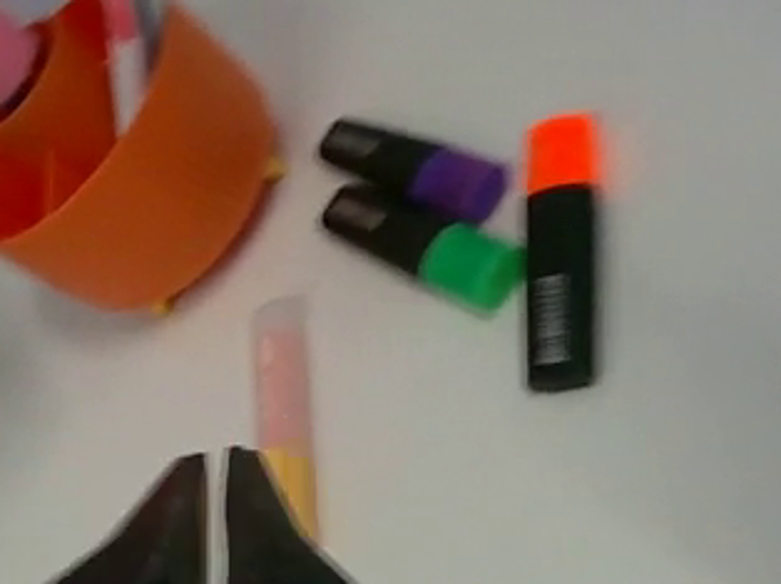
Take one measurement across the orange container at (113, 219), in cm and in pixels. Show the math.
Actual size ≈ 13.3 cm
Edges: (35, 273), (209, 35)
Size in the image = √((209 − 35)² + (273 − 35)²) = 295 px
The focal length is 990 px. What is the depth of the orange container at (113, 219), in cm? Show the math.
Distance from the camera = focal length × actual size / size in the image = 990 × 13.3 / 295 = 44.6 cm
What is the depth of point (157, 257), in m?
0.446
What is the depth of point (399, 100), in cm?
44.6
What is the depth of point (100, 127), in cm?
43.9
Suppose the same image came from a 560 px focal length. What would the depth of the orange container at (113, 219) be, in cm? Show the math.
Distance from the camera = focal length × actual size / size in the image = 560 × 13.3 / 295 = 25.2 cm
